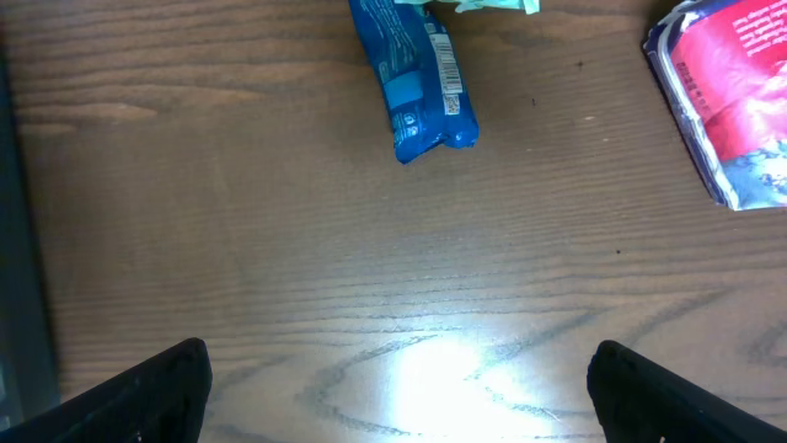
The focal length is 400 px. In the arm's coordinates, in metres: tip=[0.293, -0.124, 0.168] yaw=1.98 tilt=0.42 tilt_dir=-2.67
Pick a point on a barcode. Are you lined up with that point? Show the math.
Barcode: at (440, 43)
Spot straight below the gripper: (402, 262)
Gap right in the picture: about 0.022 m
Gap up in the picture: about 0.133 m
Picture right, in the arm's axes = (cos(yaw), sin(yaw)) = (cos(1.98), sin(1.98)) = (-0.398, 0.917)
Picture up, in the arm's axes = (-sin(yaw), cos(yaw)) = (-0.917, -0.398)
Move = gap right * picture right + gap up * picture up = 0.022 * (-0.398, 0.917) + 0.133 * (-0.917, -0.398) = (-0.131, -0.033) m
New position = tip + move = (0.293, -0.124) + (-0.131, -0.033) = (0.162, -0.157) m
Length of the move = sqrt((-0.131)^2 + (-0.033)^2) = 0.135 m
Lined up (within 0.02 m)? 0.135 >= 0.02, so no
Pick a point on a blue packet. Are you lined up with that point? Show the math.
Blue packet: at (406, 38)
Spot straight below the gripper: (402, 262)
Gap right in the picture: about 0.001 m
Gap up in the picture: about 0.136 m
Picture right, in the arm's axes = (cos(yaw), sin(yaw)) = (cos(1.98), sin(1.98)) = (-0.398, 0.917)
Picture up, in the arm's axes = (-sin(yaw), cos(yaw)) = (-0.917, -0.398)
Move = gap right * picture right + gap up * picture up = 0.001 * (-0.398, 0.917) + 0.136 * (-0.917, -0.398) = (-0.125, -0.053) m
New position = tip + move = (0.293, -0.124) + (-0.125, -0.053) = (0.168, -0.177) m
Length of the move = sqrt((-0.125)^2 + (-0.053)^2) = 0.136 m
Lined up (within 0.02 m)? 0.136 >= 0.02, so no
